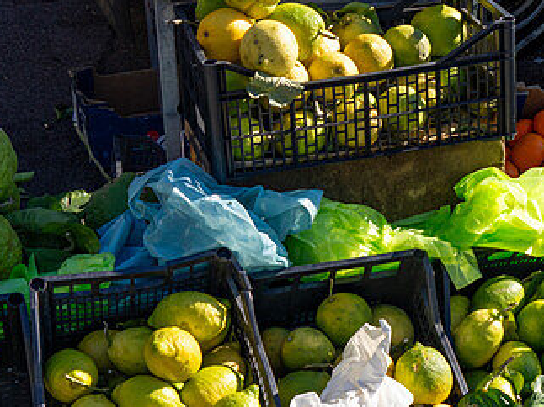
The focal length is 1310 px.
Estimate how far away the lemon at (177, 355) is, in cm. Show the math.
Edge pixels: (144, 355), (202, 355)
Real span ≈ 15.4 cm
Apparent span = 202 - 144 = 58 px
Depth = focal length · real span / apparent span = 1310 · 15.4 / 58 = 347.8 cm
